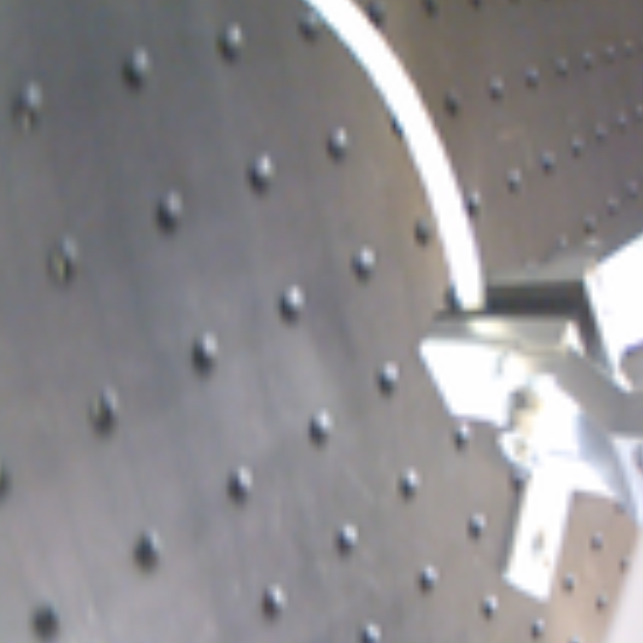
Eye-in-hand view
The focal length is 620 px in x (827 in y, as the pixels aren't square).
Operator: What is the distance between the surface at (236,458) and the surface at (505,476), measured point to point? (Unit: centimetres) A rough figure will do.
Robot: 10
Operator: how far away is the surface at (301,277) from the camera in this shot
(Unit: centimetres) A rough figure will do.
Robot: 15
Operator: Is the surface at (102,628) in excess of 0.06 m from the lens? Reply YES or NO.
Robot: YES
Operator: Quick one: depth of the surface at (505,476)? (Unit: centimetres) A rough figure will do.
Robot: 20
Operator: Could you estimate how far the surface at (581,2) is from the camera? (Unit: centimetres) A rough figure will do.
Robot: 24
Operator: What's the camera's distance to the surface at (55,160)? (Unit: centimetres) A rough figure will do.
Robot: 12
